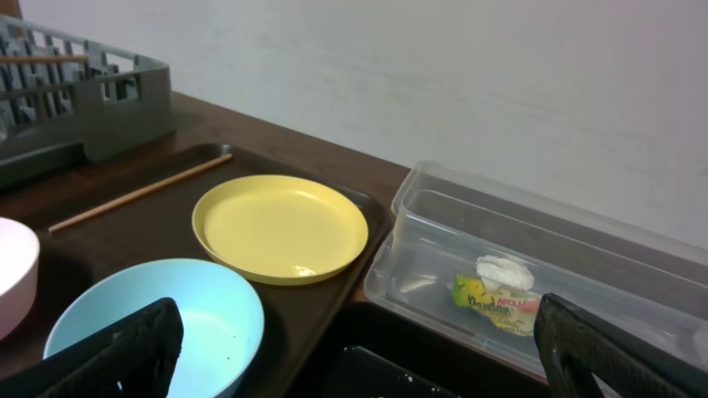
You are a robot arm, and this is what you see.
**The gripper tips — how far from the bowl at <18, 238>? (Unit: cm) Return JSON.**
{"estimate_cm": 29.5}

